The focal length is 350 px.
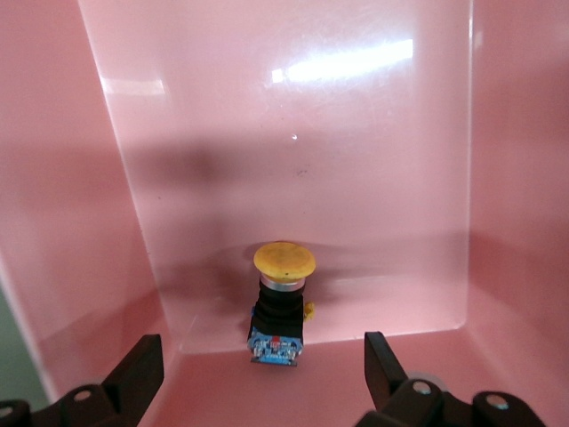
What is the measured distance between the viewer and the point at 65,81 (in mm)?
179

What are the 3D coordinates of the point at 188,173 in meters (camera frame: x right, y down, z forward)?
(-0.062, -0.026, 0.219)

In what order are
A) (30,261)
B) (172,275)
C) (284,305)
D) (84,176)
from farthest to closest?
1. (172,275)
2. (284,305)
3. (84,176)
4. (30,261)

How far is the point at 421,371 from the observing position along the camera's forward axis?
227mm

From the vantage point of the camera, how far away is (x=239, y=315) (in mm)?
253

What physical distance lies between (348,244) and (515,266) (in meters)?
0.094

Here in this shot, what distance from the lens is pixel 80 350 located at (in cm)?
17.4

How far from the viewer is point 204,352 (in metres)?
0.264

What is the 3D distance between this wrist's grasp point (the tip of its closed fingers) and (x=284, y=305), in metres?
0.054

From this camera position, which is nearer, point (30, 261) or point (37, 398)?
point (30, 261)

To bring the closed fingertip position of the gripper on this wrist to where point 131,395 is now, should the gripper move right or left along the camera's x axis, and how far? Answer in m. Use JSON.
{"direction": "left", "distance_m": 0.044}

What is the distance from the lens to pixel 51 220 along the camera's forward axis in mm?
163

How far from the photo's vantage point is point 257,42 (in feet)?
0.635

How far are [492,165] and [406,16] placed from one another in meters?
0.095

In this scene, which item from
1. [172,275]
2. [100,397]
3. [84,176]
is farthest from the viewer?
[172,275]

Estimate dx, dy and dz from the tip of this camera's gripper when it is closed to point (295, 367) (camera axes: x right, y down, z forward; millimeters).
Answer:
(17, 50, 83)

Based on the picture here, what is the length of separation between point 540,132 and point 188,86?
0.602ft

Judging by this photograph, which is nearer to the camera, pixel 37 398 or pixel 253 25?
pixel 253 25

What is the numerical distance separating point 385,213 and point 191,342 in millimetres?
172

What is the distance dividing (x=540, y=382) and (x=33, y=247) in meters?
0.256

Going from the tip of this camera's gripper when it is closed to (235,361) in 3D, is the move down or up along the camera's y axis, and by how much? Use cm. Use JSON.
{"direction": "down", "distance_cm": 5.0}

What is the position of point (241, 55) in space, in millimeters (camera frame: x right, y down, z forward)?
(-26, -91, 196)

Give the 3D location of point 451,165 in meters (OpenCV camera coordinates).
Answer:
(0.102, -0.030, 0.211)

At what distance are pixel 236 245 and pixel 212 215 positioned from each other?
26 mm

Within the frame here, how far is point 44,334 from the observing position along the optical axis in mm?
154

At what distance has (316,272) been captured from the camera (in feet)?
0.783

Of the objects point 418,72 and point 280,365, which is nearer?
point 418,72
